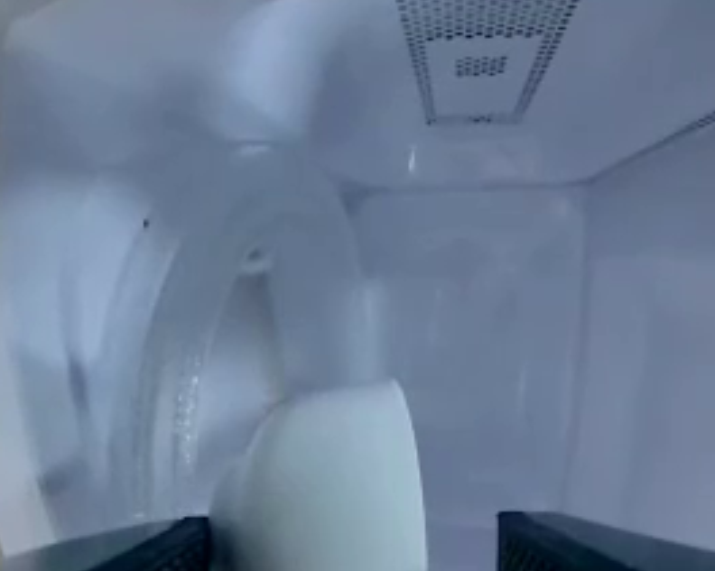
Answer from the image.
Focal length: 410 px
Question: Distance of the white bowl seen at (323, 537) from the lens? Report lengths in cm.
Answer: Depth: 6.8 centimeters.

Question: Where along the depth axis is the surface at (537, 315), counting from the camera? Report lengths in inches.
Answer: 10.9 inches, roughly.

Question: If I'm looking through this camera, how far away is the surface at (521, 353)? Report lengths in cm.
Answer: 28.2 centimeters, roughly.

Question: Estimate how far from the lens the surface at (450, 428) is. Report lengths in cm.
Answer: Its depth is about 30.1 centimeters.

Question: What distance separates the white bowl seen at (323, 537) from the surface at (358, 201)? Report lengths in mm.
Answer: Looks like 252 millimeters.

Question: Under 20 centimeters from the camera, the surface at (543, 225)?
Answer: No

